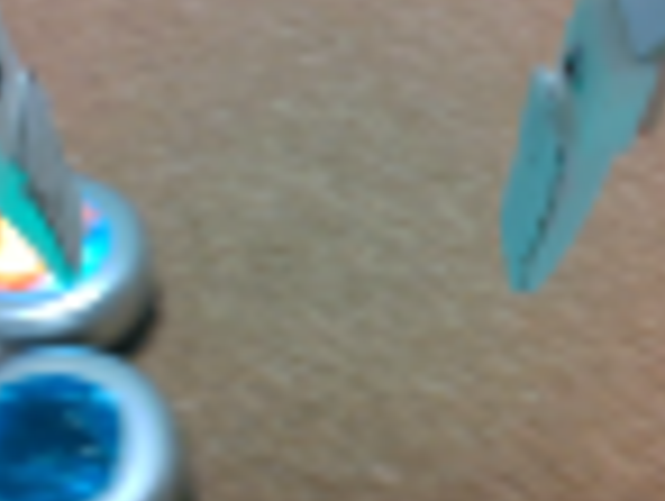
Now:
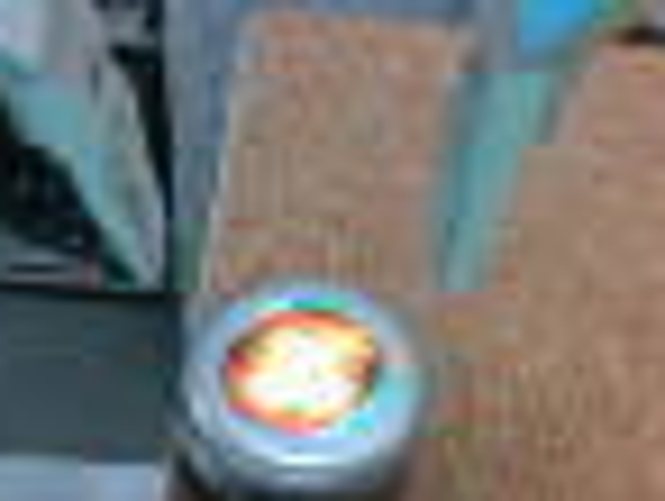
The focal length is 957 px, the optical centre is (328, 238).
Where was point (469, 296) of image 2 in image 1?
[197, 169]
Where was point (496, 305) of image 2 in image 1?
[221, 170]
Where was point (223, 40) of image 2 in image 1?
hidden
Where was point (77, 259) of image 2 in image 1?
out of view
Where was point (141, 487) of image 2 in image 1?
hidden
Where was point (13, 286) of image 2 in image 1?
out of view
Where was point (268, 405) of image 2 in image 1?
[3, 275]
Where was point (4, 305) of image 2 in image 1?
out of view
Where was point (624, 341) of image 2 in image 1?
[329, 171]
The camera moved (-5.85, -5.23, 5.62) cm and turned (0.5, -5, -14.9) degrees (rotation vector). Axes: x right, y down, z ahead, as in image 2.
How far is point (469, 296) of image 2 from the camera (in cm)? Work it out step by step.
Same point in image 1: (197, 169)
Lens distortion: small
Corrected for the turn = (197, 169) rotated by (-0.5, 5, 14.9) degrees = (301, 157)
Shift in x = 301 - 469 = -168 px
Pixels from centre = 301 - 328 = -27 px
Depth = (focal length * move right - pixels from centre * move ahead) / shift = (957 * (-5.85) - (-27) * 5.62) / (-168) = (-5598.45 - (-151.74)) / (-168) = -5446.71 / (-168) = 32.4 cm
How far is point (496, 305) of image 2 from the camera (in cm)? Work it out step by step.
Same point in image 1: (221, 170)
Lens distortion: small
Corrected for the turn = (221, 170) rotated by (-0.5, 5, 14.9) degrees = (324, 164)
Shift in x = 324 - 496 = -172 px
Pixels from centre = 324 - 328 = -4 px
Depth = (focal length * move right - pixels from centre * move ahead) / shift = (957 * (-5.85) - (-4) * 5.62) / (-172) = (-5598.45 - (-22.48)) / (-172) = -5575.97 / (-172) = 32.4 cm
